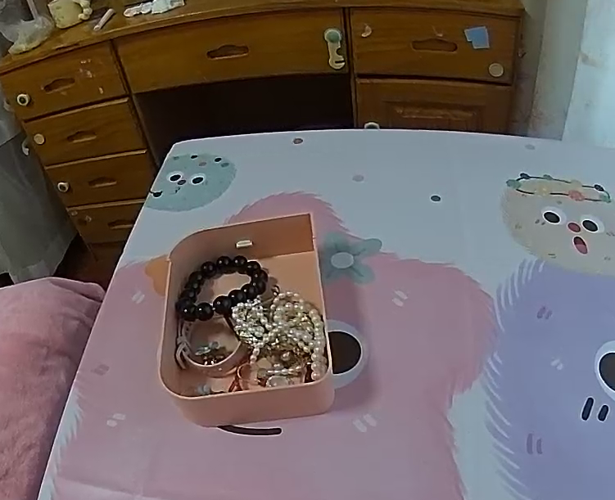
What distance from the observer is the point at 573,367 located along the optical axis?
14.68 inches

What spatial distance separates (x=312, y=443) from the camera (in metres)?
0.35

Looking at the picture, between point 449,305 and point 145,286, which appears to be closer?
point 449,305

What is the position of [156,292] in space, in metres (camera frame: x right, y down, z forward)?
(-0.147, 0.038, 0.480)

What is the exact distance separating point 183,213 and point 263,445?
11.95 inches

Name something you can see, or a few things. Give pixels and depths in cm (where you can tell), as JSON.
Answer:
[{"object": "pink open box", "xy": [254, 407], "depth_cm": 35.2}, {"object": "wooden desk", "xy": [256, 51], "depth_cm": 101.4}, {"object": "black bead bracelet", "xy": [219, 289]}]

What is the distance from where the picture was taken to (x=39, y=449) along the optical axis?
56.3 cm

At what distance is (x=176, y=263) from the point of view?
17.60 inches

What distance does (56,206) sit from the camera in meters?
1.43

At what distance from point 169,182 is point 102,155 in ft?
2.40

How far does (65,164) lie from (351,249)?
3.473ft

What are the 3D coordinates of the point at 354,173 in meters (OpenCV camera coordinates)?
(0.054, -0.091, 0.583)

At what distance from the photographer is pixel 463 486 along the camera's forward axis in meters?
0.31

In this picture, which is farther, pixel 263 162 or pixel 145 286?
pixel 263 162

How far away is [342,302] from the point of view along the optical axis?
1.458 ft

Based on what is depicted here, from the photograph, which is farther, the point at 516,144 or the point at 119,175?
the point at 119,175

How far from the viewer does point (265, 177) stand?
1.952ft

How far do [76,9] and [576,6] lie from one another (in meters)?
1.07
